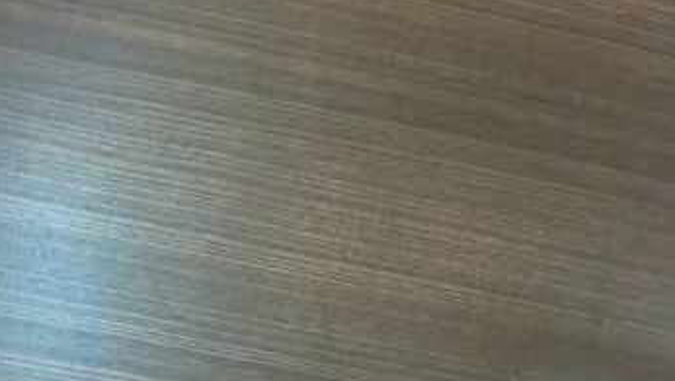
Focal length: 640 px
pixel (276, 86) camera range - 31.7 cm.
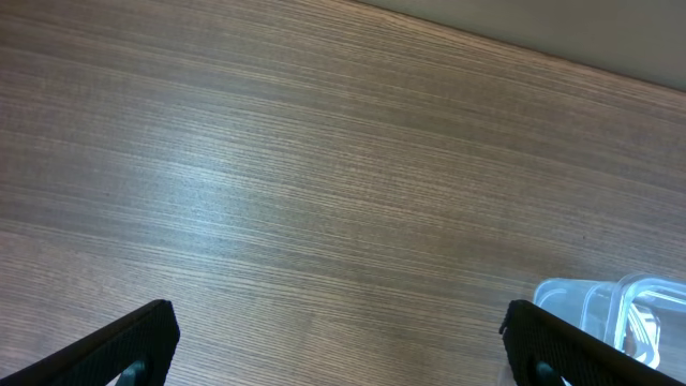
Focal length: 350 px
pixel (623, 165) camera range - 31.4 cm.
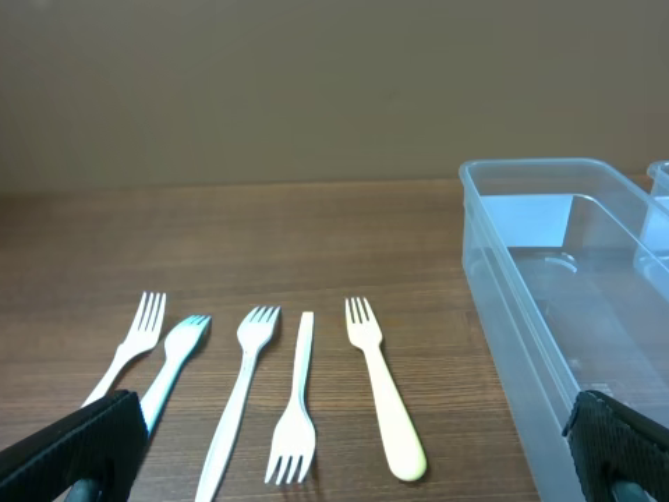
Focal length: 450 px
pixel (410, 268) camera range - 43.7 cm.
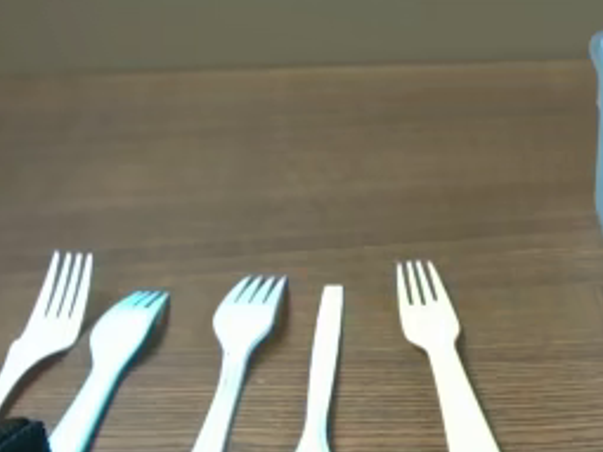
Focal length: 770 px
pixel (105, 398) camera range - 34.7 cm.
